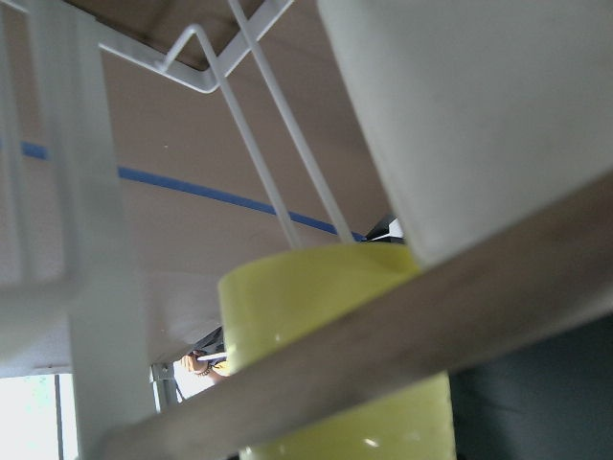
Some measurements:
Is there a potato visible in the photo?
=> No, there is no potato visible in the photo.
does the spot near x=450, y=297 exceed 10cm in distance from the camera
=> no
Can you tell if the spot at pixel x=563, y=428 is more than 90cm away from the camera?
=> no
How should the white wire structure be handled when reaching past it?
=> Avoid snagging its thin wires.
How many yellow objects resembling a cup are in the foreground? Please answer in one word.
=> One
